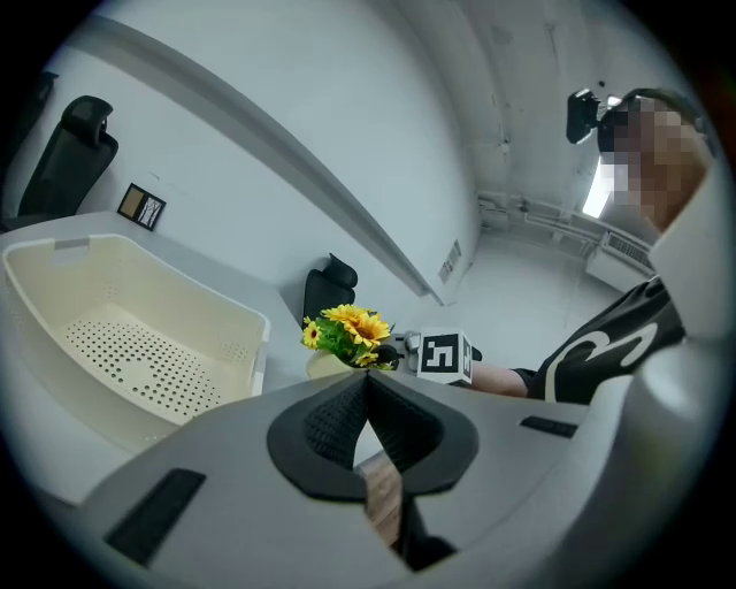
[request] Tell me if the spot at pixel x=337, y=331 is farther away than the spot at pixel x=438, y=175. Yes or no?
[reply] no
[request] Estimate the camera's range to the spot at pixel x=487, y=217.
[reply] 2.030 m
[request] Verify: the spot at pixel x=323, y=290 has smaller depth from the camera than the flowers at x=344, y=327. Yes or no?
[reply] no
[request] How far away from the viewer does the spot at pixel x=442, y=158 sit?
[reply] 1.182 m
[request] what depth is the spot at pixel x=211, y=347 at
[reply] 0.241 m
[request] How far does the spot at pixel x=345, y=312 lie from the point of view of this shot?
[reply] 0.310 m
